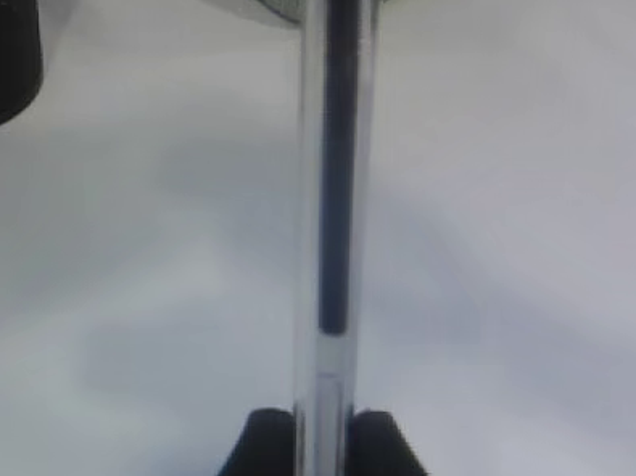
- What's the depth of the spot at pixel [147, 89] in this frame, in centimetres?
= 40
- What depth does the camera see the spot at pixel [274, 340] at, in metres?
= 0.34
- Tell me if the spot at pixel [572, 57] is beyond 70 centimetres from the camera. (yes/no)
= no
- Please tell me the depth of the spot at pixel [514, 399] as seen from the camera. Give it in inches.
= 14
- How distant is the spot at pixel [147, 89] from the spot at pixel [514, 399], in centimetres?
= 23
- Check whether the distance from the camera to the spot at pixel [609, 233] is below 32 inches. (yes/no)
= yes
